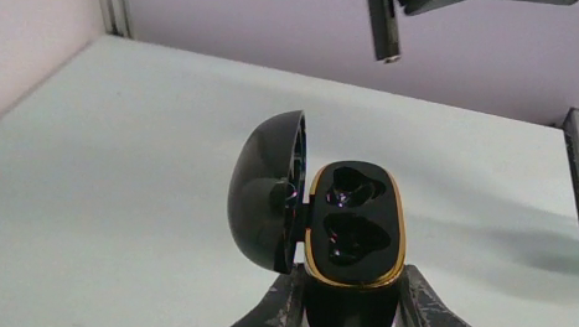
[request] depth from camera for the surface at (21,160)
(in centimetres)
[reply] about 63.5 centimeters
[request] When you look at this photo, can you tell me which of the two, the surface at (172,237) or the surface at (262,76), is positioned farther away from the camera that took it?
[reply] the surface at (262,76)
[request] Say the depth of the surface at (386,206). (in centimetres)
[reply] about 12.4 centimeters
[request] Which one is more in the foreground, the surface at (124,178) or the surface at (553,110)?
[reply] the surface at (124,178)
